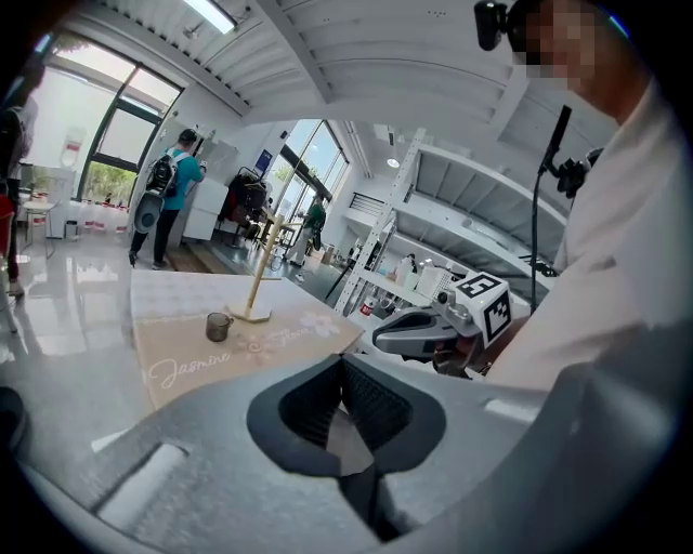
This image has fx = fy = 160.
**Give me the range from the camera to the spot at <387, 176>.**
566.3 centimetres

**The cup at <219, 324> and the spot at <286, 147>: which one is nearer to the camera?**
the cup at <219, 324>

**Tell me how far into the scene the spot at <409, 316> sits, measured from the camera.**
22.7 centimetres

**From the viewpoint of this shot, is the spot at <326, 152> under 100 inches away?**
no

